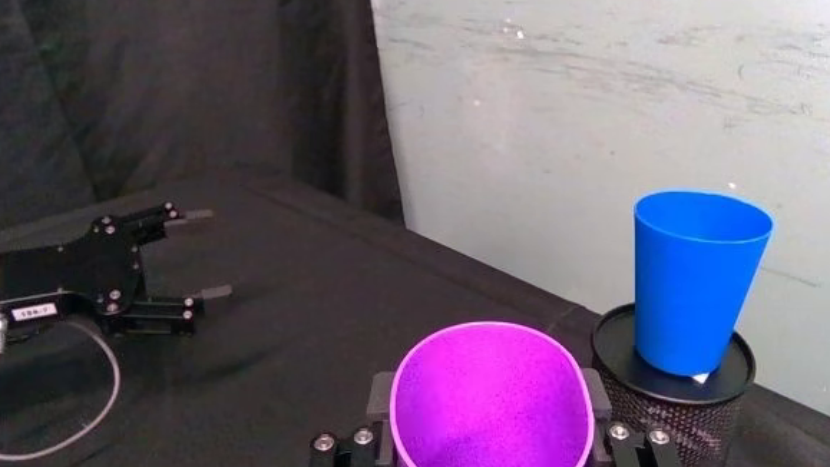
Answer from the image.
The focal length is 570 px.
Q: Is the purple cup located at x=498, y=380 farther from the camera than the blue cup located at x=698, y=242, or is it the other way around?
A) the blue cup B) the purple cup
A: A
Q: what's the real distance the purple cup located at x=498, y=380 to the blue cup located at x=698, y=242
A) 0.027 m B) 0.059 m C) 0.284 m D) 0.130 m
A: D
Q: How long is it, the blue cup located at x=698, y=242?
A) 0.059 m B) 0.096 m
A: B
